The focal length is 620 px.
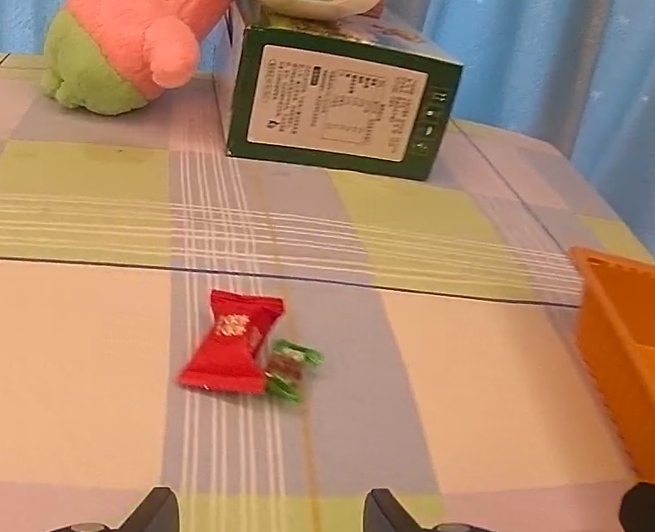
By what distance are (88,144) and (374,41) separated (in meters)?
0.28

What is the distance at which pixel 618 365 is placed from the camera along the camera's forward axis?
1.275ft

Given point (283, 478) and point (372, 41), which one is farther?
point (372, 41)

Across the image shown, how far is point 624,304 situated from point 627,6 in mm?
569

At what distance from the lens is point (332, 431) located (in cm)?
33.5

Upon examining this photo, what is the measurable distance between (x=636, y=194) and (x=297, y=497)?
2.918 ft

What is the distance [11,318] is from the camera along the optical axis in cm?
33.9

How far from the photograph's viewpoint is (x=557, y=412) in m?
0.40

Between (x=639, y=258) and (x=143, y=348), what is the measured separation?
1.789 ft

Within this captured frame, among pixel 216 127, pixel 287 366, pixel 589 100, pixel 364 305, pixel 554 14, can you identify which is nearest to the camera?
pixel 287 366

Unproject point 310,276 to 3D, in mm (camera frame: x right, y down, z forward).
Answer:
(-12, 7, 444)

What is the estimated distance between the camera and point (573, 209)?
2.251ft

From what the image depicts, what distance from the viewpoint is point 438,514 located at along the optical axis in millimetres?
306

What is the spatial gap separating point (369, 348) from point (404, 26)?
0.41 m

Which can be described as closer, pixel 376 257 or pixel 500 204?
pixel 376 257

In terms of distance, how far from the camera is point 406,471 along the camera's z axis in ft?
1.06

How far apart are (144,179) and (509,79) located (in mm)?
630

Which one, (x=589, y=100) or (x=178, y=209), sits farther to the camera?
(x=589, y=100)

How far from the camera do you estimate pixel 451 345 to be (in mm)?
424

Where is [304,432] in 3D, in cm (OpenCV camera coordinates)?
(-1.2, 9.1, 32.9)

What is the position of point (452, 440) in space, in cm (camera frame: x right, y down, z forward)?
(7.5, 10.1, 35.2)

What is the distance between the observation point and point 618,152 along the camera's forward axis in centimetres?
95.3

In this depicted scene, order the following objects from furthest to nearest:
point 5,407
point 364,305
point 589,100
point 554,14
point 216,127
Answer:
point 589,100, point 554,14, point 216,127, point 364,305, point 5,407
